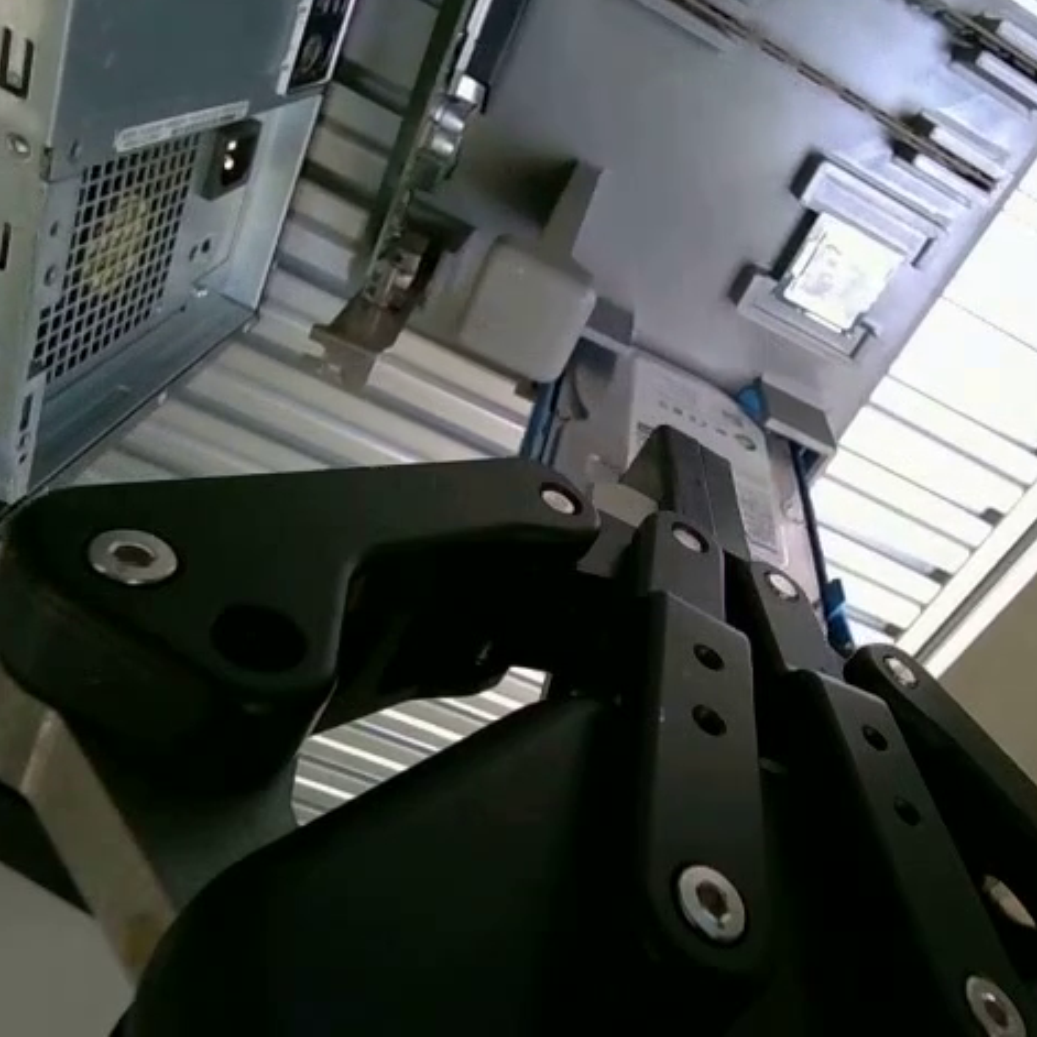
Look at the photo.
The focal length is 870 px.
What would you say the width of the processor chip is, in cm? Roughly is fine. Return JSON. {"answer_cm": 4}
